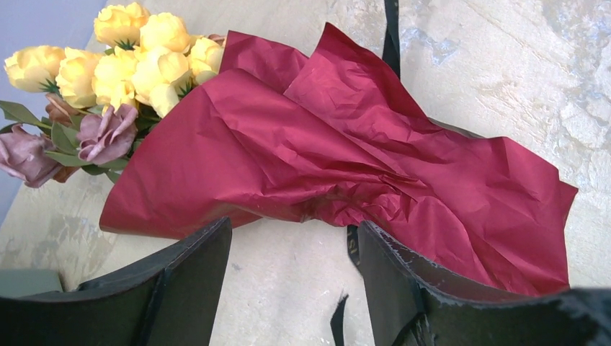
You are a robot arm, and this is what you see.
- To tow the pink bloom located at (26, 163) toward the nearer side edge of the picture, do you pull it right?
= no
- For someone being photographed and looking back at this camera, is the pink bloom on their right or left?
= right
